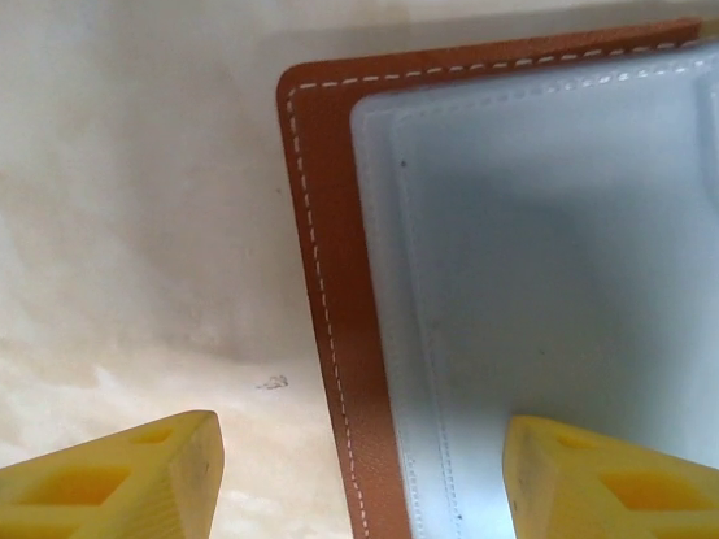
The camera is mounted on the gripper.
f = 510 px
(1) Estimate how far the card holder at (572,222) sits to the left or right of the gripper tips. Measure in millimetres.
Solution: right 33
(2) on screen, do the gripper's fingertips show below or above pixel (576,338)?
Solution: below
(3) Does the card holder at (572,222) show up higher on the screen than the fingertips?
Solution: yes
